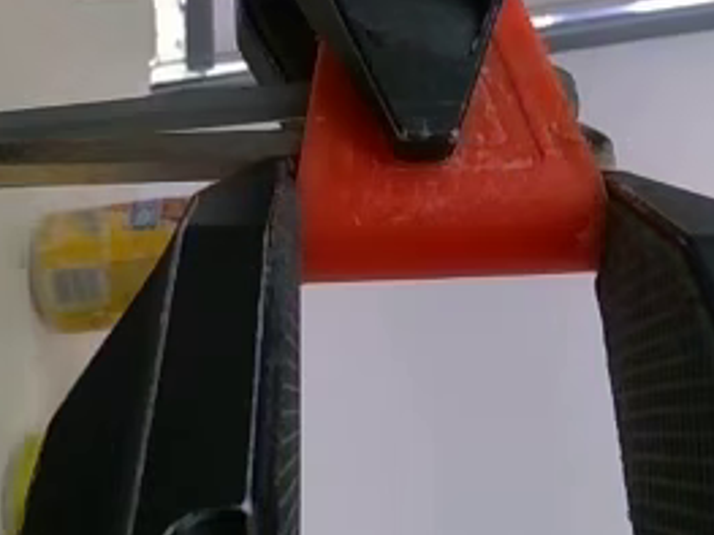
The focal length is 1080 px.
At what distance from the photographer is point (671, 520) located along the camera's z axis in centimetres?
8.0

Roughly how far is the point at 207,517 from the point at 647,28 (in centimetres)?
97.1

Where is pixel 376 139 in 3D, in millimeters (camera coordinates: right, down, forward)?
(2, -12, 99)

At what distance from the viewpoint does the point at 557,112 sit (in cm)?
10.1

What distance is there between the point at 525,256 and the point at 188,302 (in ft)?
0.114

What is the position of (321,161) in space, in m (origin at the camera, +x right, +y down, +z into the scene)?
(-0.003, -0.010, 0.097)

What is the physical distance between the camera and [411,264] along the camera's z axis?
9.6cm

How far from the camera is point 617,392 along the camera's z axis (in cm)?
9.2

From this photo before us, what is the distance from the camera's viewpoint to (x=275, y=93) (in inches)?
4.07

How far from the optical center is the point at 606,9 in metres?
0.971

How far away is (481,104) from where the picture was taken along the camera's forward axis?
0.333 ft

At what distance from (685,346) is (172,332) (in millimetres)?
36

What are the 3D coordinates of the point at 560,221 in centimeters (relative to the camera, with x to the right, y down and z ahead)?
(1.8, -0.4, 9.5)

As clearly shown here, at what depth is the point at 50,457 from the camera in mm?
66

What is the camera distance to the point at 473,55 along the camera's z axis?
101 mm
